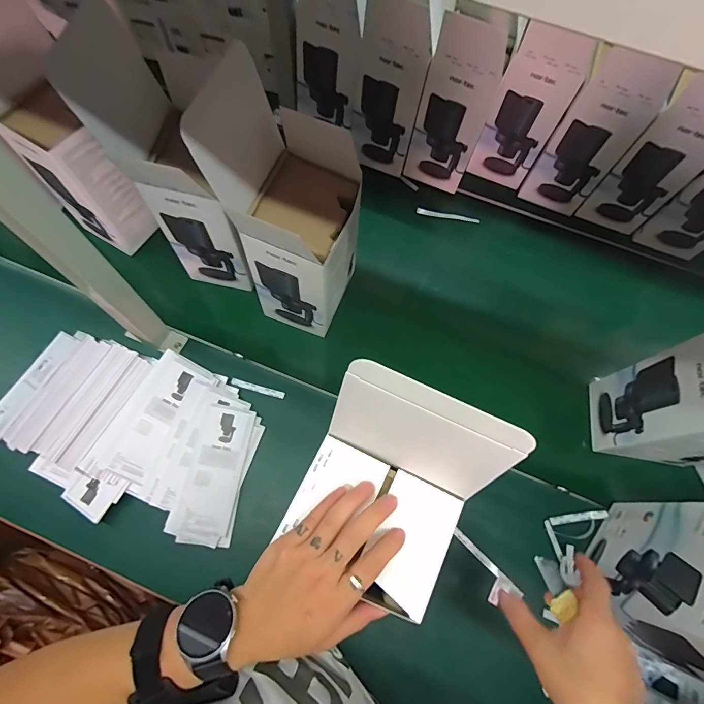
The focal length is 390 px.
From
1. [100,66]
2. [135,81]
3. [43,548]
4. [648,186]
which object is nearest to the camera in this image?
[100,66]

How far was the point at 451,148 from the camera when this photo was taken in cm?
71.4

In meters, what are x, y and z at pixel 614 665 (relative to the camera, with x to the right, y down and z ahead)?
(0.207, 0.247, 0.310)

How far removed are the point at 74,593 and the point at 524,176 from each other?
48.85 inches

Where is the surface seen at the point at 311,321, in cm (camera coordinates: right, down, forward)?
(-6.7, -5.0, 64.5)

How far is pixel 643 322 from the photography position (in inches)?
34.07

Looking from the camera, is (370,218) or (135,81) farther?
(370,218)

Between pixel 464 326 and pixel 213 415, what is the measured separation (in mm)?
555

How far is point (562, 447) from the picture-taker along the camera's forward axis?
0.896 metres

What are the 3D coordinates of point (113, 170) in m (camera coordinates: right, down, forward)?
(-0.360, -0.274, 0.591)

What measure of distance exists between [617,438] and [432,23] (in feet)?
2.158

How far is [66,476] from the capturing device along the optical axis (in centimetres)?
58.5

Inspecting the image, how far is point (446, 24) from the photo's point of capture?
0.549 meters

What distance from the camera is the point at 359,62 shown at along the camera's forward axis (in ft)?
2.087

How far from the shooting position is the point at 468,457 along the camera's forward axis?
326mm

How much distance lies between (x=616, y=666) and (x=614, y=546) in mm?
263

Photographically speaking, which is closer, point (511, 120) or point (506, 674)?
point (506, 674)

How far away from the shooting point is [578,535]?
587 millimetres

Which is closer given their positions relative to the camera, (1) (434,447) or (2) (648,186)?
(1) (434,447)

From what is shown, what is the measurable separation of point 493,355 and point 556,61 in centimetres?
53.6

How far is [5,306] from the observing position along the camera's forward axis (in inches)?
39.04

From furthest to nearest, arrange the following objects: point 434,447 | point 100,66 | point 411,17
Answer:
1. point 411,17
2. point 100,66
3. point 434,447

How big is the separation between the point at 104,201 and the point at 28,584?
2.424 feet
